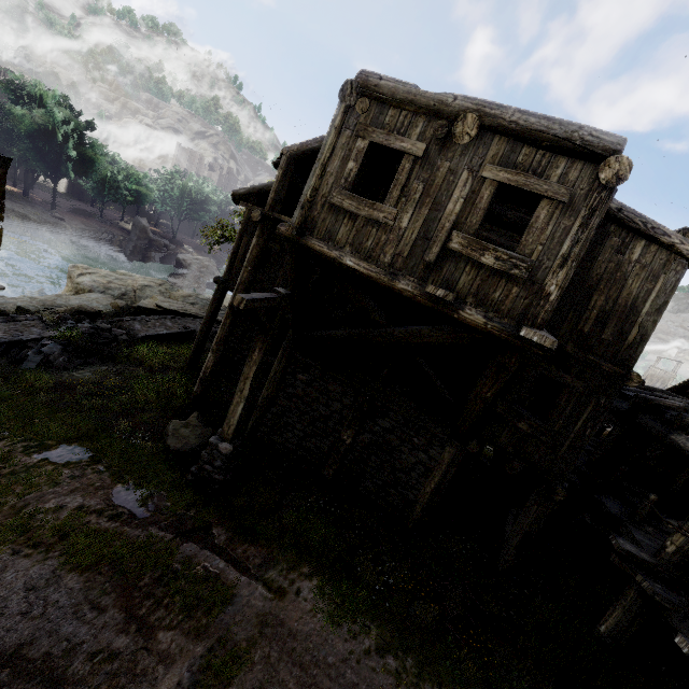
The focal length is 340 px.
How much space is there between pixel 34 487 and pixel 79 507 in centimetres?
93

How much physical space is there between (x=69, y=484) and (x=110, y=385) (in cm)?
509

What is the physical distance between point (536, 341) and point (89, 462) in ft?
28.4

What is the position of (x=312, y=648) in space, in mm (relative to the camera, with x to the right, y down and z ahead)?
(-475, 4545, 5148)

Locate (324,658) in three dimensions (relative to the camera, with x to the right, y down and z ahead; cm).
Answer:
(-29, 463, 508)

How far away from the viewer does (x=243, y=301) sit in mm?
5535

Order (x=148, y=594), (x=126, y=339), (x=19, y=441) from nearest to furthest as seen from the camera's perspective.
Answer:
(x=148, y=594)
(x=19, y=441)
(x=126, y=339)

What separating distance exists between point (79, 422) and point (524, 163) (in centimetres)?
1038

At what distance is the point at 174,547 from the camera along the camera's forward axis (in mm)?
5777

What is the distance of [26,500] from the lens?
5922 millimetres

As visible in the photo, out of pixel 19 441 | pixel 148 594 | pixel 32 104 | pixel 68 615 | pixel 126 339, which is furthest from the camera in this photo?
pixel 32 104

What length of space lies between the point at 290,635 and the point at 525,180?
7822 mm

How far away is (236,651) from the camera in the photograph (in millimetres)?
4801

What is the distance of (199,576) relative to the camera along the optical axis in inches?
221

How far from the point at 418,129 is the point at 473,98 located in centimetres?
93

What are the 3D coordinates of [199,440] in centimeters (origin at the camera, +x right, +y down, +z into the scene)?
(-374, 249, 891)

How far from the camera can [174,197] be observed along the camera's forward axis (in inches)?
2301

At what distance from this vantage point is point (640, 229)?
268 inches

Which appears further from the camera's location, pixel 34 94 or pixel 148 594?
pixel 34 94

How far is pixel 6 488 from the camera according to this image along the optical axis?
6016 mm

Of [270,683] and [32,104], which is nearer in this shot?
[270,683]

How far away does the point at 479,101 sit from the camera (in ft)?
18.1

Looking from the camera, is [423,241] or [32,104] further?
[32,104]
